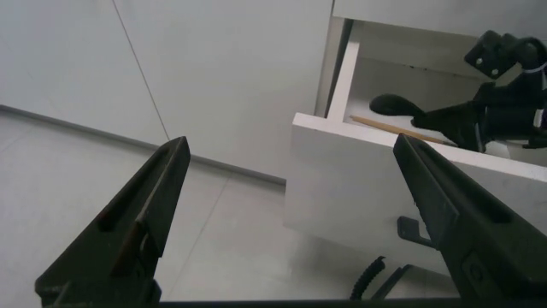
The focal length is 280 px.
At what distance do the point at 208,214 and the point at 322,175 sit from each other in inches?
21.57

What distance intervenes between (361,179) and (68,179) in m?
0.894

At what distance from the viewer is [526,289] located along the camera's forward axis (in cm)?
6.2

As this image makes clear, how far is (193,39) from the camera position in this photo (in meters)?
0.499

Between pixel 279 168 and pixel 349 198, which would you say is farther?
pixel 279 168

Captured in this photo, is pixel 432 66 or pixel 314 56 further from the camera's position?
pixel 432 66

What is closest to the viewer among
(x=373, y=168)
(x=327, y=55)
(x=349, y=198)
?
(x=373, y=168)

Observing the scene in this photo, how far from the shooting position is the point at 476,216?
0.079 meters

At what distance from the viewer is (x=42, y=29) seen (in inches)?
23.24

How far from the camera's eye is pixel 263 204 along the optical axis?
792 mm

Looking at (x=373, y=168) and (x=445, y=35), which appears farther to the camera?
(x=445, y=35)

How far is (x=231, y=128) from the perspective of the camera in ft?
2.112

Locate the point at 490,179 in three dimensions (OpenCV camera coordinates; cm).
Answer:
(19.2, 2.0, 23.6)

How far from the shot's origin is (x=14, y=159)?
88.4 cm

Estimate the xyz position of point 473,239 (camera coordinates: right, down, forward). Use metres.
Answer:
(0.059, 0.024, 0.079)

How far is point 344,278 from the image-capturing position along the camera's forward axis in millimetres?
664

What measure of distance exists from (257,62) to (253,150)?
236 mm

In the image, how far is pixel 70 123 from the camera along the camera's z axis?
2.965ft

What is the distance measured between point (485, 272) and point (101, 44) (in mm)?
691

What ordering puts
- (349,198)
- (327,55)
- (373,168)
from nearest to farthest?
(373,168) → (349,198) → (327,55)

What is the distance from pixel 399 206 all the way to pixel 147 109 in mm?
604

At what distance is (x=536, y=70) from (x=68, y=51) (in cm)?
80.0

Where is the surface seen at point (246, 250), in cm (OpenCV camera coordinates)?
(-5.7, 24.1, 71.3)
